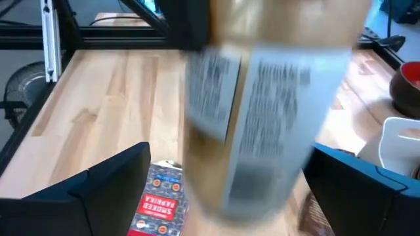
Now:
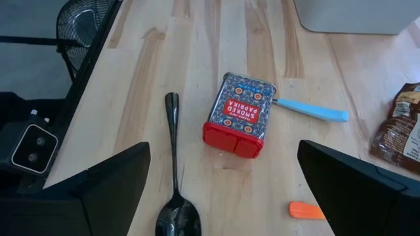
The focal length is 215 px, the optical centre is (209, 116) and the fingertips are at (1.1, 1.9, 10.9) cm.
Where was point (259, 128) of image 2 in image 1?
[175, 226]
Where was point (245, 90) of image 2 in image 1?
[164, 182]
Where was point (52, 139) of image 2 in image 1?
out of view
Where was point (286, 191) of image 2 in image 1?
out of view
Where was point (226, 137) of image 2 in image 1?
out of view
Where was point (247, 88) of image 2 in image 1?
[166, 179]
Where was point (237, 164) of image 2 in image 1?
out of view
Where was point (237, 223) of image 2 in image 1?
out of view
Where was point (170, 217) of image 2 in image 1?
out of view
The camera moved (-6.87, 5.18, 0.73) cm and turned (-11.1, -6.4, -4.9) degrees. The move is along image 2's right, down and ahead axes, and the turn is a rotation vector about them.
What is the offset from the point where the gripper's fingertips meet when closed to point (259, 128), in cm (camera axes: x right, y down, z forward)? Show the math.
Match in image 1: (175, 226)
Lens distortion: small
With the camera's turn undone = (175, 226) rotated by (11.1, 6.4, 4.9) degrees = (194, 175)
Shift in x = 194 - 259 = -65 px
Pixels from centre = 194 - 209 = -15 px
Depth = (focal length · move right - pixels from centre · move ahead) / shift = (215 · (-6.87) - (-15) · 0.73) / (-65) = (-1477.05 - (-10.95)) / (-65) = -1466.1 / (-65) = 22.6 cm
Right of the camera = (x - centre x) · depth / focal length = (259 - 209) · 22.6 / 215 = 5.3 cm
Down from the camera = (y - centre y) · depth / focal length = (128 - 116) · 22.6 / 215 = 1.3 cm
From the fingertips = (right, down, depth) - fingertips = (5.3, 1.3, 22.6) - (1.1, 1.9, 10.9) = (4.2, -0.6, 11.7) cm
Between the fingers? no
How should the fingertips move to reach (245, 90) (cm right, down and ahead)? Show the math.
Match in image 1: (164, 182)
Lens distortion: small
With the camera's turn undone = (164, 182) rotated by (11.1, 6.4, 4.9) degrees = (186, 135)
Shift in x = 186 - 245 = -59 px
Pixels from centre = 186 - 209 = -23 px
Depth = (focal length · move right - pixels from centre · move ahead) / shift = (215 · (-6.87) - (-23) · 0.73) / (-59) = (-1477.05 - (-16.79)) / (-59) = -1460.26 / (-59) = 24.8 cm
Right of the camera = (x - centre x) · depth / focal length = (245 - 209) · 24.8 / 215 = 4.2 cm
Down from the camera = (y - centre y) · depth / focal length = (90 - 116) · 24.8 / 215 = -3.0 cm
From the fingertips = (right, down, depth) - fingertips = (4.2, -3.0, 24.8) - (1.1, 1.9, 10.9) = (3.1, -4.9, 13.9) cm
Between the fingers? no
